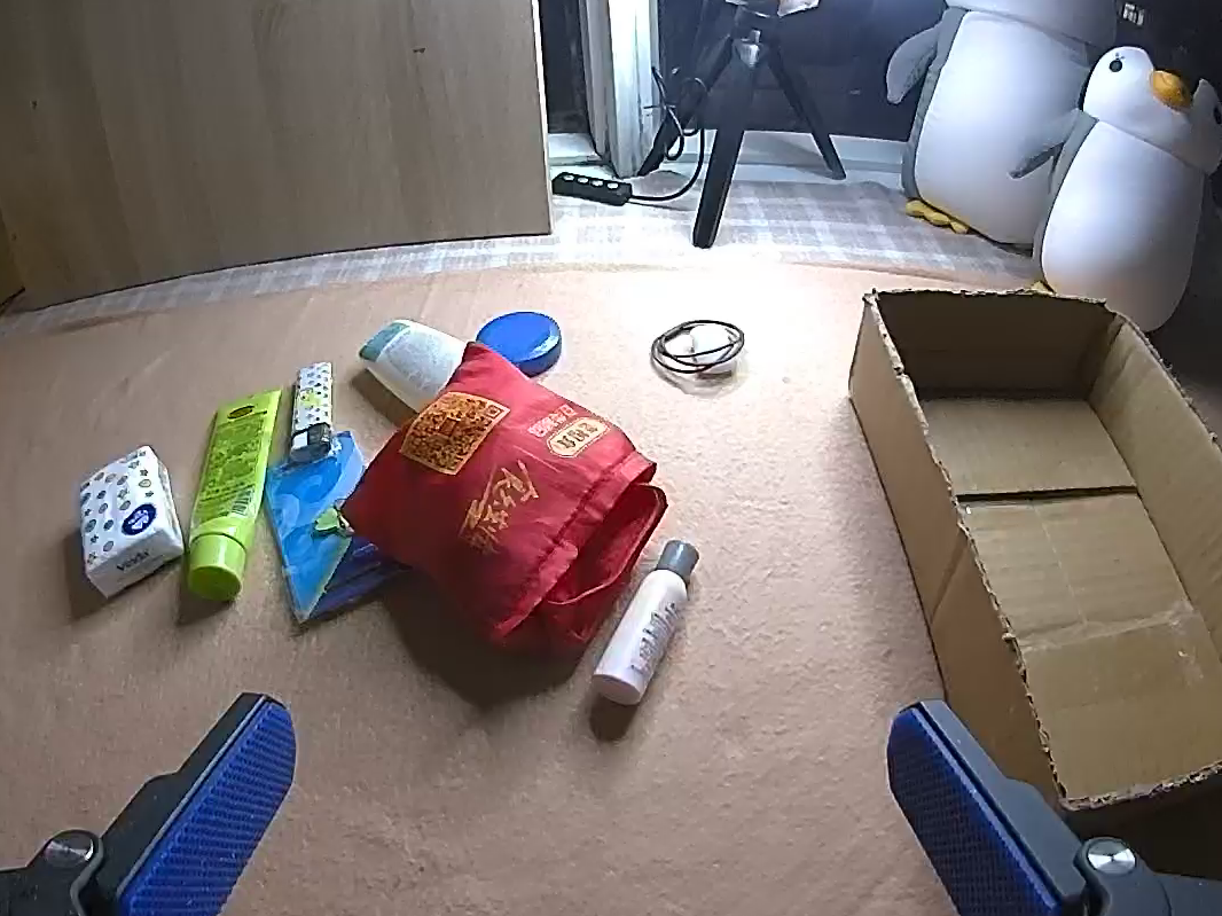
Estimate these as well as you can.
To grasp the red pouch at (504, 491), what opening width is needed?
10.9 centimeters

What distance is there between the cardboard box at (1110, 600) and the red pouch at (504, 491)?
28.1 centimeters

